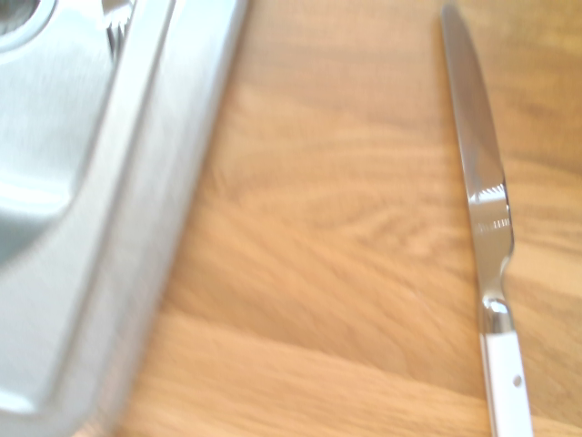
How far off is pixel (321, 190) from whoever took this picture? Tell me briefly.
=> The range from the camera to pixel (321, 190) is 22.4 cm.
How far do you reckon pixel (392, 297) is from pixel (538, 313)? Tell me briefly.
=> The distance of pixel (392, 297) from pixel (538, 313) is about 6.0 cm.
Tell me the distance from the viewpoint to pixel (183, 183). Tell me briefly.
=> The camera is separated from pixel (183, 183) by 21.5 cm.
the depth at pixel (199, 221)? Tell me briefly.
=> In camera coordinates, pixel (199, 221) has a depth of 22.4 cm.
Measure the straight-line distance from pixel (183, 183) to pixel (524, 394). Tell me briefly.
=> A string stretched from pixel (183, 183) to pixel (524, 394) would measure 15.7 cm.
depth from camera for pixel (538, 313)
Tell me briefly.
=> The estimated depth of pixel (538, 313) from the camera is 22.6 cm.
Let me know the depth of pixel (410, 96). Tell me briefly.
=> From the viewpoint of this photo, pixel (410, 96) is 22.6 cm away.
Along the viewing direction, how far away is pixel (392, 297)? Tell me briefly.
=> The distance between the lens and pixel (392, 297) is 22.5 cm.
